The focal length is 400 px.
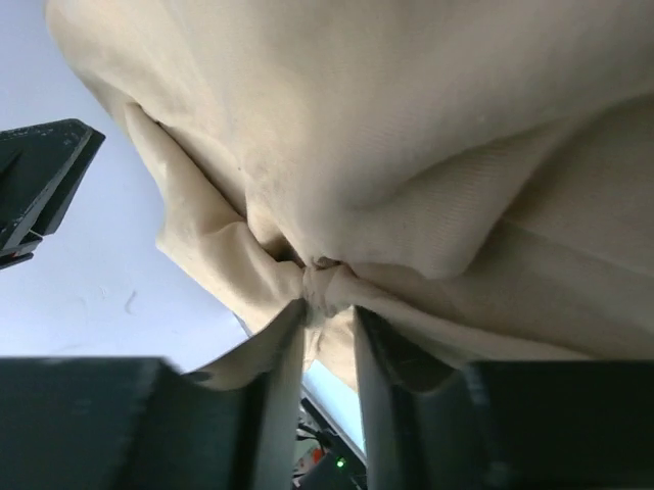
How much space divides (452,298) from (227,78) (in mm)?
103

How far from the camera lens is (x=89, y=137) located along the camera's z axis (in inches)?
9.79

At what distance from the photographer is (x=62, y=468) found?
0.034 m

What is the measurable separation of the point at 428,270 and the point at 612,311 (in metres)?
0.044

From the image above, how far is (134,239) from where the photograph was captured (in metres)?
0.535

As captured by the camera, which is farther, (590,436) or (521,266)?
(521,266)

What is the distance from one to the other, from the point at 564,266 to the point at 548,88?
4.2 centimetres

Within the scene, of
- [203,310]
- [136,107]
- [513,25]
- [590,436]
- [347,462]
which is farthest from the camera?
[203,310]

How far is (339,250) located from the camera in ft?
0.448

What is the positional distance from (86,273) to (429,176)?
537 mm

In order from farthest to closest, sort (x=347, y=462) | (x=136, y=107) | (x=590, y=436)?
1. (x=347, y=462)
2. (x=136, y=107)
3. (x=590, y=436)

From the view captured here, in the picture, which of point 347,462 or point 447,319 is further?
point 347,462

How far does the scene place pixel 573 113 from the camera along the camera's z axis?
6.8 cm

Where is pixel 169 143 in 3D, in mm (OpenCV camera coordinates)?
(-89, -57, 227)

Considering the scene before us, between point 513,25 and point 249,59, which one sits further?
point 249,59

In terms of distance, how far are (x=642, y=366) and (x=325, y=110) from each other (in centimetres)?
9.9

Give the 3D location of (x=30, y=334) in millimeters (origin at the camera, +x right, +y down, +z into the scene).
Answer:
(-374, 116, 504)

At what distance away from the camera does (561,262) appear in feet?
0.292

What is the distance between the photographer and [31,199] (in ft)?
0.754

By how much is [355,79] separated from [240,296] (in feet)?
0.431

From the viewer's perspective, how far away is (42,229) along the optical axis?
10.26 inches

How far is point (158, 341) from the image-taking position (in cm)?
62.7

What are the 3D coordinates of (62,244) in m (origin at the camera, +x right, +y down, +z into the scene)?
(-0.318, 0.001, 0.483)
